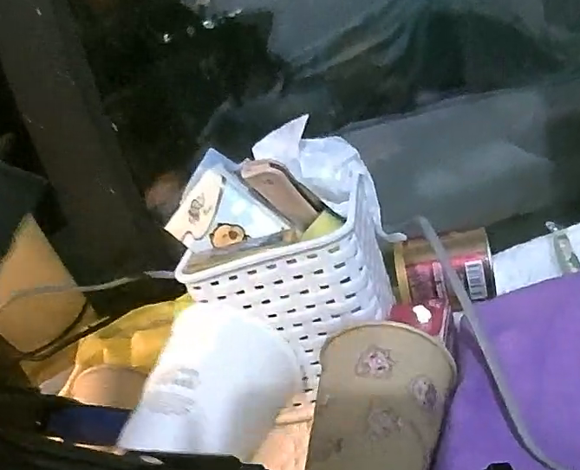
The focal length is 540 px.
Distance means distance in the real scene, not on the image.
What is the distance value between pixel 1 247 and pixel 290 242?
15.6 centimetres

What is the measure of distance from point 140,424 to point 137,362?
11.9 centimetres

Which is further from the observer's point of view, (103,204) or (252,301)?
(103,204)

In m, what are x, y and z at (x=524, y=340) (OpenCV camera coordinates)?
(0.119, 0.051, 0.248)

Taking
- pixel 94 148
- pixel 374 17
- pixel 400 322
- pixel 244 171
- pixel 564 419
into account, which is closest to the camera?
pixel 564 419

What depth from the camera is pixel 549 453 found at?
196 mm

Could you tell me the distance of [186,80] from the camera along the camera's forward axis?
410 millimetres

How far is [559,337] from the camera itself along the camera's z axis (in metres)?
0.242

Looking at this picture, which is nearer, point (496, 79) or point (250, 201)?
point (250, 201)

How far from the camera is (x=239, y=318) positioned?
0.922 feet

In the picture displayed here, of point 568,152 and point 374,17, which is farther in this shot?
point 568,152

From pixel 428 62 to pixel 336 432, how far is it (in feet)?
1.190

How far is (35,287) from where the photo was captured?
0.377 meters

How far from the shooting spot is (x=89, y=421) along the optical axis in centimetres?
23.1

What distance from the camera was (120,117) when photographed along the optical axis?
40.0cm

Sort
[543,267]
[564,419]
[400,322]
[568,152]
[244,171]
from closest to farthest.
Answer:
[564,419] < [400,322] < [244,171] < [543,267] < [568,152]

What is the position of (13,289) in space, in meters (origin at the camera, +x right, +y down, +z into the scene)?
(-0.212, 0.032, 0.368)

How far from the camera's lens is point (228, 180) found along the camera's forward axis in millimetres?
295

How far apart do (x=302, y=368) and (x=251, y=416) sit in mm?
54

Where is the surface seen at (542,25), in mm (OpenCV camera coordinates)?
(245, -227, 477)

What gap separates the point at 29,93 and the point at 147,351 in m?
0.216

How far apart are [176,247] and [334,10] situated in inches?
9.26

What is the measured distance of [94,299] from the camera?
16.20 inches
